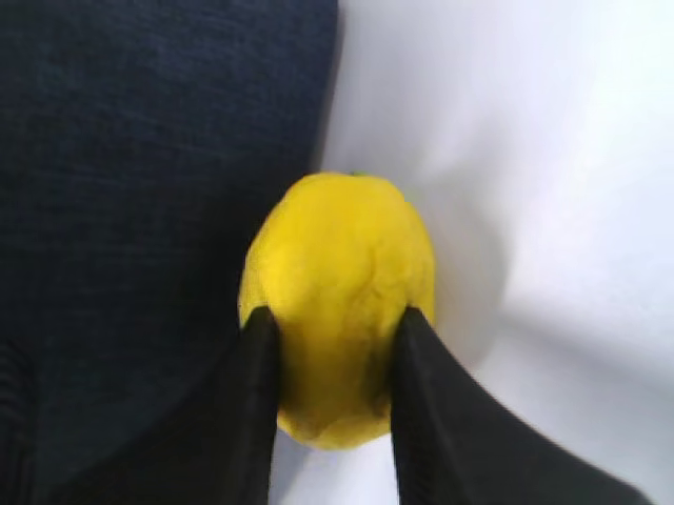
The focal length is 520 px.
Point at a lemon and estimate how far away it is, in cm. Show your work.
Pixel: (340, 257)
Edges: (336, 174), (336, 448)
Apparent span = 448 - 174 = 274 px
Actual span ~ 6.2 cm
Depth = focal length * actual span / apparent span = 520 * 6.2 / 274 = 11.8 cm
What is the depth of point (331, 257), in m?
0.107
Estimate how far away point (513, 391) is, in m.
0.133
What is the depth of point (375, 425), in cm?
11.3
